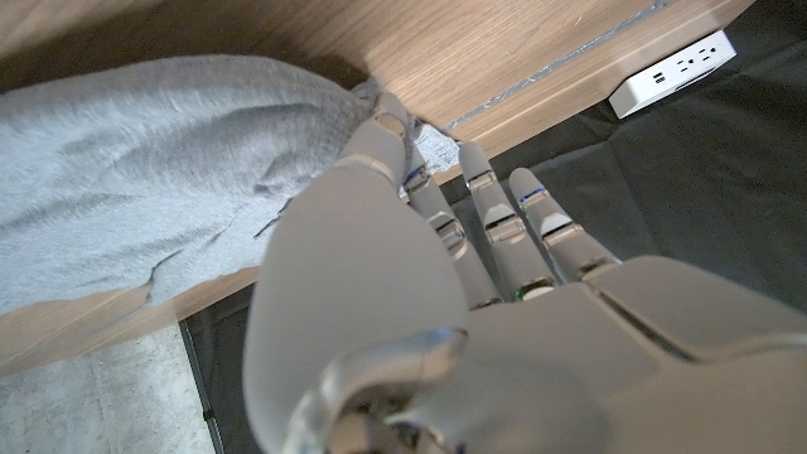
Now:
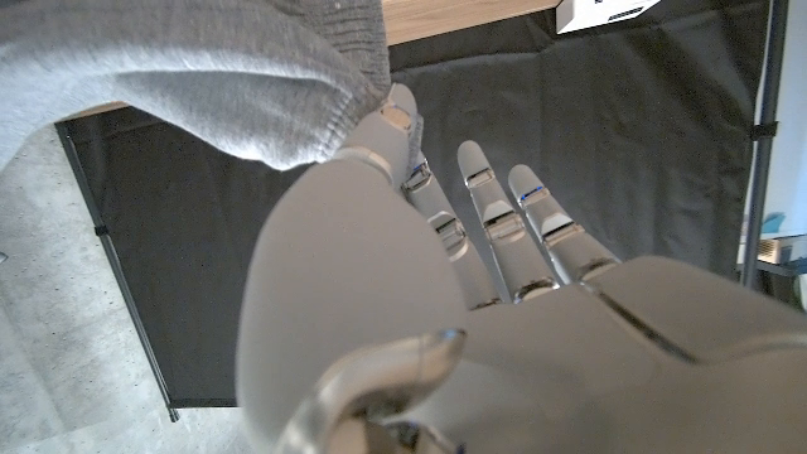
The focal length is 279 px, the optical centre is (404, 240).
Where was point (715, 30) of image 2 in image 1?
out of view
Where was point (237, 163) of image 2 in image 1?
hidden
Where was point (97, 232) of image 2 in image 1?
[205, 416]
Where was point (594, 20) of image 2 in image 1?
[660, 94]
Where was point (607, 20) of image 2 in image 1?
[674, 90]
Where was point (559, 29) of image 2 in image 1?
[620, 114]
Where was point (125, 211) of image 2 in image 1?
[228, 389]
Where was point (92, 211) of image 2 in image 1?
[202, 395]
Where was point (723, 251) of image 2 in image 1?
out of view
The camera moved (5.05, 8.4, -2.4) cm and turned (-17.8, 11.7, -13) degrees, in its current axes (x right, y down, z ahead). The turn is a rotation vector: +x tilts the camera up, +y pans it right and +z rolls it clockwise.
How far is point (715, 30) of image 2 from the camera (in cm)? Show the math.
Same point in image 1: out of view, so can't triangulate
Estimated depth ~ 50.8 cm
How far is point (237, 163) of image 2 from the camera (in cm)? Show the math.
Same point in image 1: hidden, so can't triangulate
Estimated depth ~ 68.0 cm
